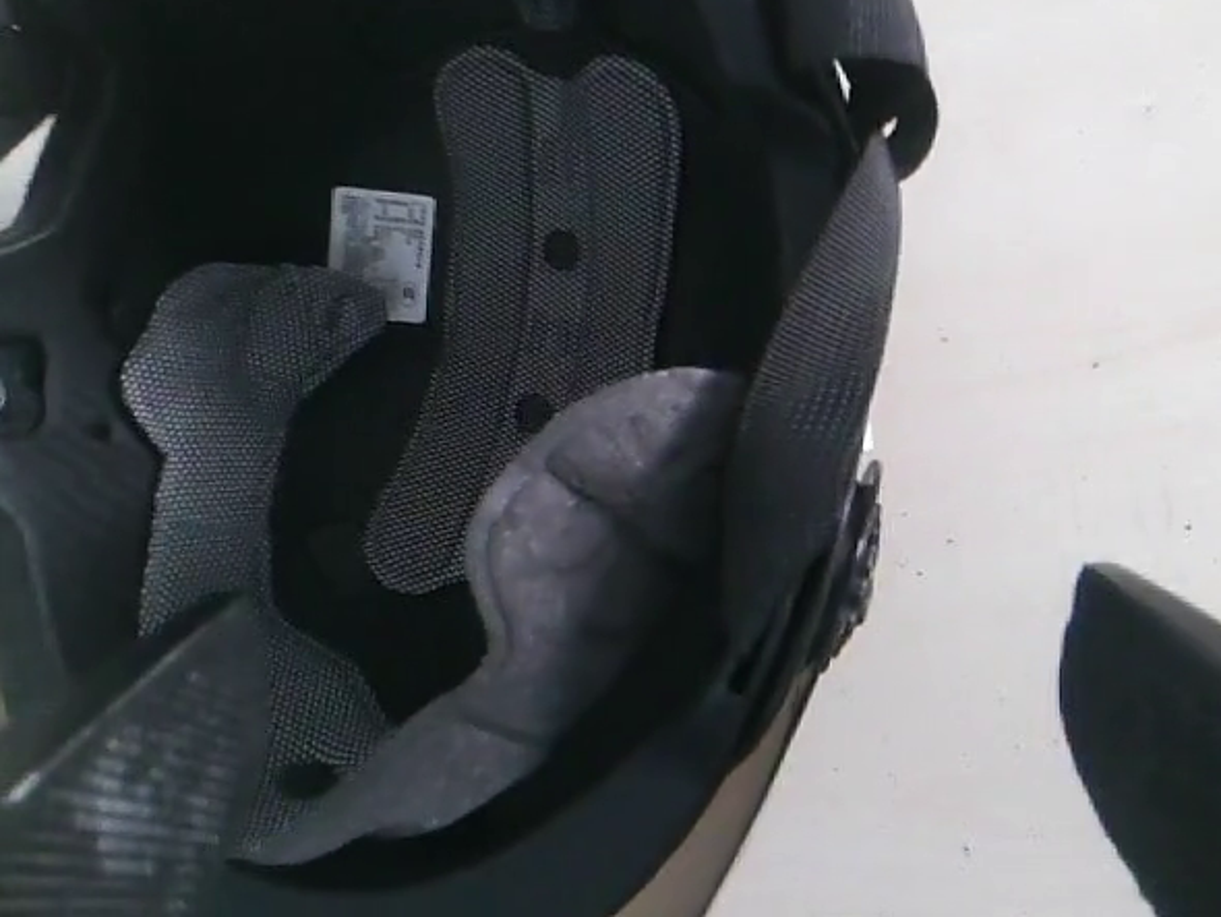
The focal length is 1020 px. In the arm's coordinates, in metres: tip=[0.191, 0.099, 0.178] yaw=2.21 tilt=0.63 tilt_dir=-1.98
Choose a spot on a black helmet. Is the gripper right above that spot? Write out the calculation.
Black helmet: at (599, 504)
Going straight down, the gripper lands at: (761, 636)
Offset right in the picture ~ -0.028 m
Offset up in the picture ~ 0.021 m
Picture right, in the arm's axes = (cos(yaw), sin(yaw)) = (cos(2.21), sin(2.21)) = (-0.597, 0.803)
Picture up, in the arm's axes = (-sin(yaw), cos(yaw)) = (-0.803, -0.597)
Move = offset right * picture right + offset up * picture up = -0.028 * (-0.597, 0.803) + 0.021 * (-0.803, -0.597) = (0.000, -0.035) m
New position = tip + move = (0.191, 0.099) + (0.000, -0.035) = (0.191, 0.064) m
Length of the move = sqrt(0.000**2 + (-0.035)**2) = 0.035 m
Lined up (within 0.02 m)? 0.035 >= 0.02, so no
